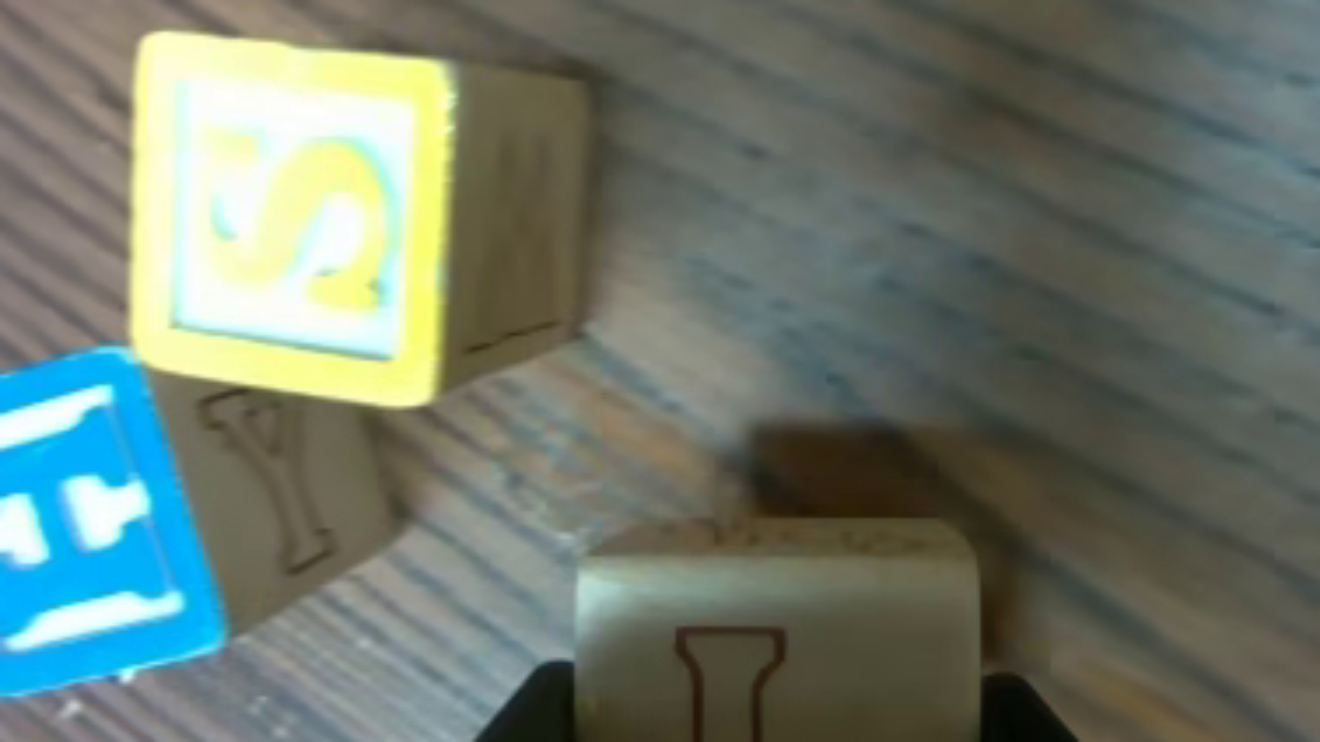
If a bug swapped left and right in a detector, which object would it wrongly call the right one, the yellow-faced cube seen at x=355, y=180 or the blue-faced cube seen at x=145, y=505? the blue-faced cube
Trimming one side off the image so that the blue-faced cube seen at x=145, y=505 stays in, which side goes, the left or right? right
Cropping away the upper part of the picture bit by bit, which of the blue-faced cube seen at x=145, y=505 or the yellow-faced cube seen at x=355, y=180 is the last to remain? the blue-faced cube
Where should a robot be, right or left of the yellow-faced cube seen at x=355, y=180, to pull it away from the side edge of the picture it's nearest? right
